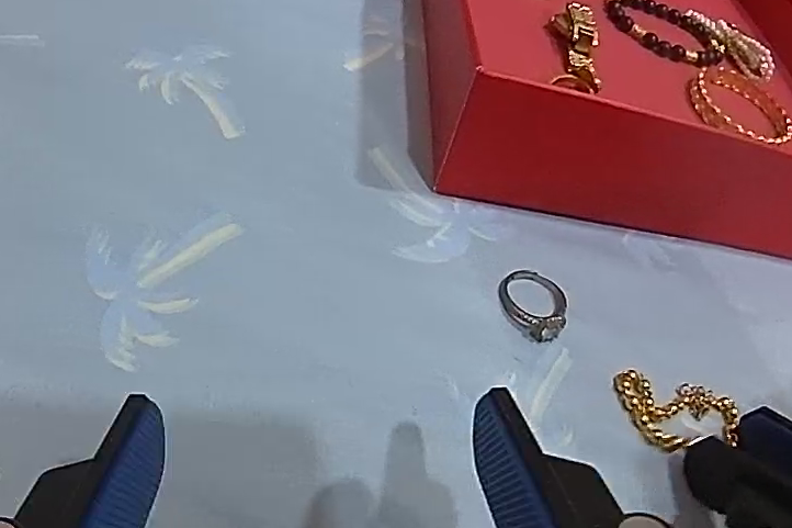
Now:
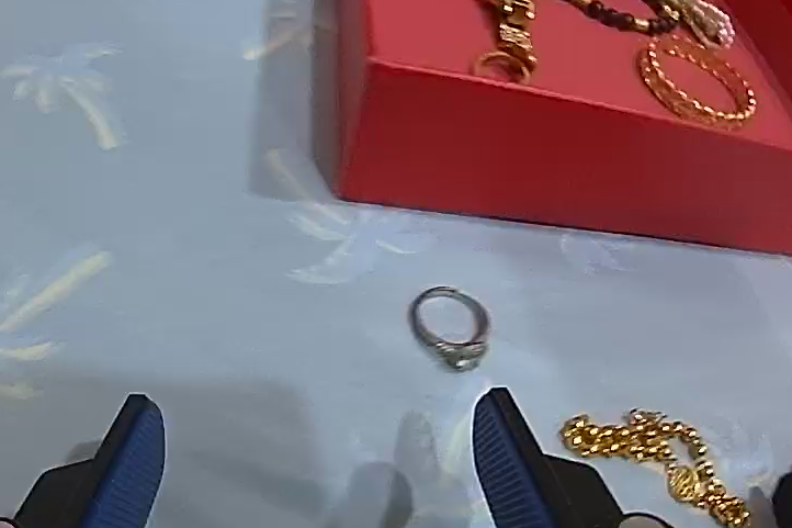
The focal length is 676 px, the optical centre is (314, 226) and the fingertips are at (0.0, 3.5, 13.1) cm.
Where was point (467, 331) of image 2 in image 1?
[548, 307]
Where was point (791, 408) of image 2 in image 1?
out of view
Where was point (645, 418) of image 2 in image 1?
[693, 392]
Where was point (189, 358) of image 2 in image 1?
[307, 321]
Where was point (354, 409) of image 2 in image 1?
[451, 369]
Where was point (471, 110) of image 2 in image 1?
[558, 118]
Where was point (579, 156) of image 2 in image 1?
[645, 163]
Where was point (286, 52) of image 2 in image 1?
[382, 64]
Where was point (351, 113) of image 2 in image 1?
[449, 117]
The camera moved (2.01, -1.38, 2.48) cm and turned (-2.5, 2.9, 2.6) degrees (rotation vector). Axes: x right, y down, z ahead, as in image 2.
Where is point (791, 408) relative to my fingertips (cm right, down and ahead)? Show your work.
Same point in image 1: out of view, so can't triangulate
Depth by eye ≈ 16.5 cm
Right of the camera ≈ 14.7 cm
Down from the camera ≈ 5.6 cm
From the fingertips = (right, down, depth) − fingertips = (14.7, 5.6, 16.5) − (0.0, 3.5, 13.1) = (14.7, 2.1, 3.4) cm
Between the fingers? no
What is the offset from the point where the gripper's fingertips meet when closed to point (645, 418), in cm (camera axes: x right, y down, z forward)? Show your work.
Same point in image 1: (693, 392)
Lens distortion: noticeable, but triangulation still works here
Without the rotation = (693, 392) rotated by (2.5, -2.9, -2.6) degrees = (652, 341)
Disparity in y = 341 − 418 = -77 px
Pixels from centre = 341 − 226 = 115 px
Depth = (focal length × move down − pixels from centre × move ahead) / disparity = (676 × (-1.38) − 115 × 2.48) / (-77) = (-932.88 − 285.2) / (-77) = -1218.08 / (-77) = 15.8 cm
Right of the camera ≈ 8.7 cm
Down from the camera ≈ 5.1 cm
From the fingertips = (right, down, depth) − fingertips = (8.7, 5.1, 15.8) − (0.0, 3.5, 13.1) = (8.7, 1.6, 2.7) cm
Between the fingers? no
